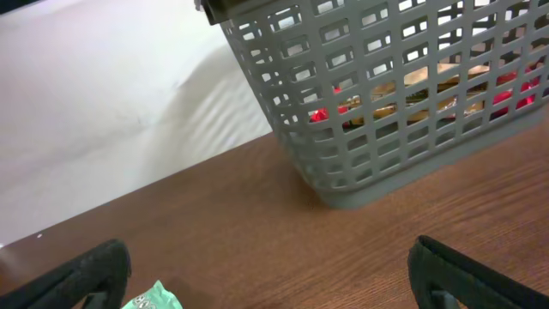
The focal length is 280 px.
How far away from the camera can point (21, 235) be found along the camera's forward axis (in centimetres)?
59.8

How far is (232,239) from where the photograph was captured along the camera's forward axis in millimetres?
376

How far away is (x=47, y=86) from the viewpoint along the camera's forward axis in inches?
19.80

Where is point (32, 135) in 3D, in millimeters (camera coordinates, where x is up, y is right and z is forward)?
(38, -465, 527)

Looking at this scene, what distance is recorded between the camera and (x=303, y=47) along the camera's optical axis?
232 mm

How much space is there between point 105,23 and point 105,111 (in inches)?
6.24

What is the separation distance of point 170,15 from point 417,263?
1.832 feet

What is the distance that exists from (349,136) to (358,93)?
0.043 metres

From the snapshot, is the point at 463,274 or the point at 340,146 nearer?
the point at 463,274

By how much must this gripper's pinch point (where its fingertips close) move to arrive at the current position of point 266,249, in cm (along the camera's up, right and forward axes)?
(-8.1, -1.0, 24.5)

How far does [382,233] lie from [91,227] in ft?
1.758

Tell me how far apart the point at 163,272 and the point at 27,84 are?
1.411 ft

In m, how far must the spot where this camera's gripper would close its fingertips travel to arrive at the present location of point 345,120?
0.195

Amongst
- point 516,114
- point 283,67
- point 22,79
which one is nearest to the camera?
point 283,67

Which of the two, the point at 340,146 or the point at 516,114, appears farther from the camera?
the point at 516,114

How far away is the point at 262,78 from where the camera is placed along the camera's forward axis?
26.3 cm

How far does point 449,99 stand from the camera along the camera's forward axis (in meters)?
0.303

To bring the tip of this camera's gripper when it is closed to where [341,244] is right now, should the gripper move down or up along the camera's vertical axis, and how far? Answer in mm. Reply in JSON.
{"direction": "down", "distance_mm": 65}

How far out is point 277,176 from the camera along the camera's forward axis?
0.470 metres

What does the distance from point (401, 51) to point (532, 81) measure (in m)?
0.205

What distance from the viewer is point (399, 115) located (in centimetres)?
27.9

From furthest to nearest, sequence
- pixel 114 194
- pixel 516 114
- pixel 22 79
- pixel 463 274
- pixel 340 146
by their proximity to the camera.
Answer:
pixel 114 194 > pixel 22 79 > pixel 516 114 > pixel 340 146 > pixel 463 274

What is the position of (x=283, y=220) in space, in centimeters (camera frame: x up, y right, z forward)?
(-8.7, 1.1, 37.4)

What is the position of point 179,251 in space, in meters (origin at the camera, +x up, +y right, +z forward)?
(-0.136, -0.135, 0.390)

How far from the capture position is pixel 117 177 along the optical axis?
593 millimetres

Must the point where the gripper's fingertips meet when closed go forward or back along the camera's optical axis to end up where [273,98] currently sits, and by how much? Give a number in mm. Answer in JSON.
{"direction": "forward", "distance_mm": 178}
